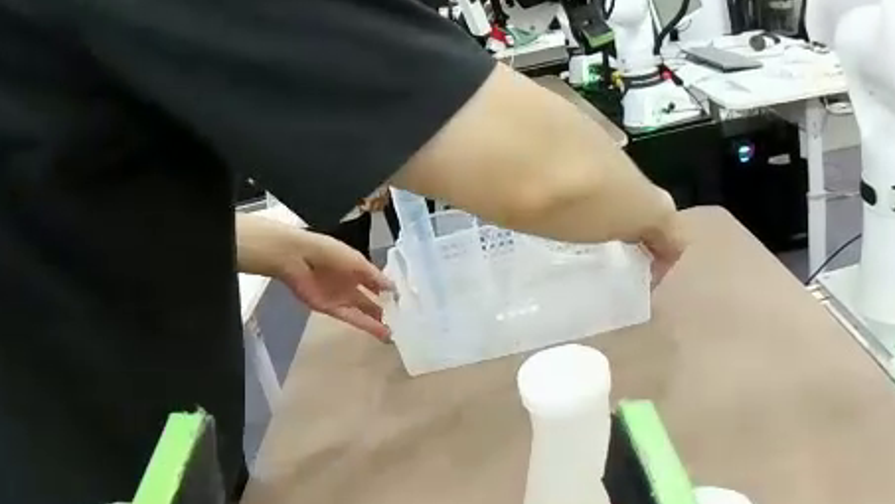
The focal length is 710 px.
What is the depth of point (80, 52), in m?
0.36
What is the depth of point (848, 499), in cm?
42.0
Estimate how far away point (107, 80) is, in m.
0.38
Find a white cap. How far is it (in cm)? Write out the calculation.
Location: (562, 380)
Edge pixels: (518, 379), (609, 379)
Size in pixels = 609 − 518 = 91 px
Actual size ≈ 5.1 cm
Distance from the camera = focal length × actual size / size in pixels = 710 × 5.1 / 91 = 39.8 cm
